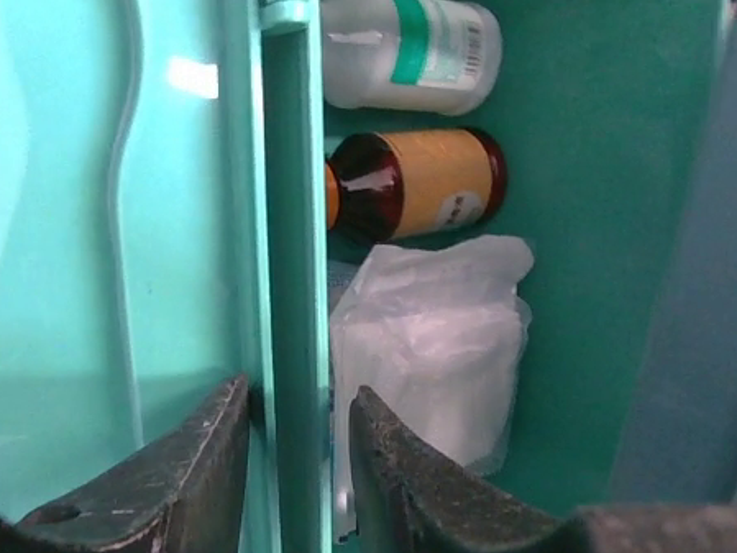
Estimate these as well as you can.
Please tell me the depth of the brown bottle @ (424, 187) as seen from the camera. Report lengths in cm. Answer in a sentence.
The camera is separated from the brown bottle @ (424, 187) by 23.1 centimeters.
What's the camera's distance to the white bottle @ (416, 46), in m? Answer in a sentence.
From where the picture was taken, the white bottle @ (416, 46) is about 0.224 meters away.
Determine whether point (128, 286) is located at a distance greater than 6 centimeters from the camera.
Yes
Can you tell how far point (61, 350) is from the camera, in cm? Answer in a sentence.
Point (61, 350) lies at roughly 12.8 centimeters from the camera.
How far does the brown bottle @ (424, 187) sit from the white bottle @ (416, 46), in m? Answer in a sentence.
The brown bottle @ (424, 187) lies at a distance from the white bottle @ (416, 46) of about 0.047 meters.
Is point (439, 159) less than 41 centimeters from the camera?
Yes
